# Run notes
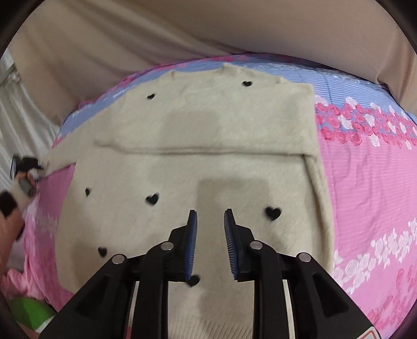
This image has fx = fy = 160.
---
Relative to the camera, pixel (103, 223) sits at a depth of 22.9 cm.
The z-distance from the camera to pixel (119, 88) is 48.6 cm.
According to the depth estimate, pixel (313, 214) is 18.2 cm from the camera.
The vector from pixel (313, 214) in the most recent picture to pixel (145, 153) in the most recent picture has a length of 29.0 cm.
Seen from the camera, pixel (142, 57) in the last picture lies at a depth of 44.0 cm.
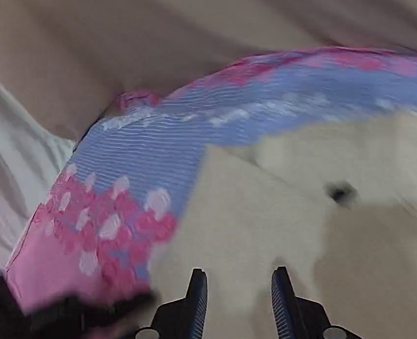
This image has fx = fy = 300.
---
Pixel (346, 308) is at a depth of 17.8 cm.
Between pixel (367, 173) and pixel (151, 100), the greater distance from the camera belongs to pixel (151, 100).
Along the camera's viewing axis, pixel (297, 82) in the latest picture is 36.5 cm out.
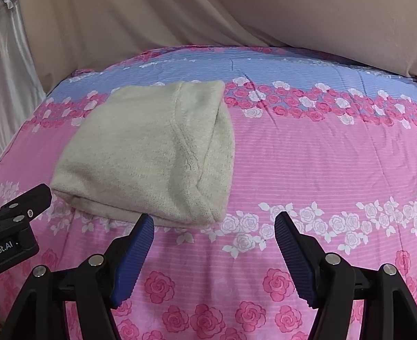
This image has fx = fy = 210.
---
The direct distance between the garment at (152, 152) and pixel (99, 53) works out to 56.5 cm.
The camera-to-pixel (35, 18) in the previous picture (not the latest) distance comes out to 40.9 cm.
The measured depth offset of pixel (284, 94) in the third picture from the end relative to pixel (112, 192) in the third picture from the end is 4.0 cm.
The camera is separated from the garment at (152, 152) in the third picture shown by 23.6 cm.
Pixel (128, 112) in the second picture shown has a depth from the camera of 53.9 cm.
